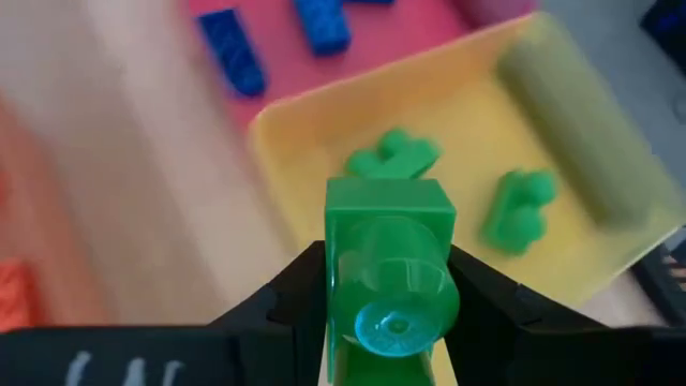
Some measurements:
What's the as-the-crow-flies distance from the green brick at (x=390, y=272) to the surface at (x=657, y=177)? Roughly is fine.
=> 280 millimeters.
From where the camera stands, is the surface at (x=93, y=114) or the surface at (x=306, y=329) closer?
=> The surface at (x=306, y=329).
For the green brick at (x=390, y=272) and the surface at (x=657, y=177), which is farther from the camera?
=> The surface at (x=657, y=177).
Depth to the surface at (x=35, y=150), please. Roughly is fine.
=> 220 millimeters.
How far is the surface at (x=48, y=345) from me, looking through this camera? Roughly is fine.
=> 35 millimeters.
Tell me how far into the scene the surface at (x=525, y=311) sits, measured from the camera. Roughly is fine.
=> 62 millimeters.
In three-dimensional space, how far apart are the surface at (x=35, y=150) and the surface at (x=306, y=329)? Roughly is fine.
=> 250 millimeters.
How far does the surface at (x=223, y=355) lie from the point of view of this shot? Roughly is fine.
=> 35 millimeters.
